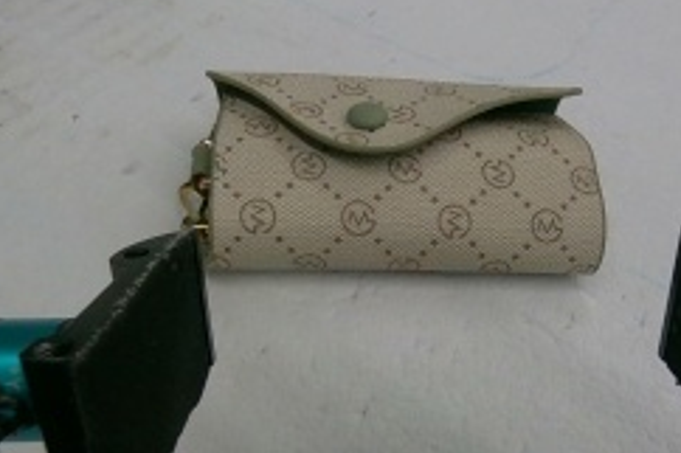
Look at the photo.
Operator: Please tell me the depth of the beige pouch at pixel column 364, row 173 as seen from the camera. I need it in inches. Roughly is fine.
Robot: 6
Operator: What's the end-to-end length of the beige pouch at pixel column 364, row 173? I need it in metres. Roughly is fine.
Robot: 0.10
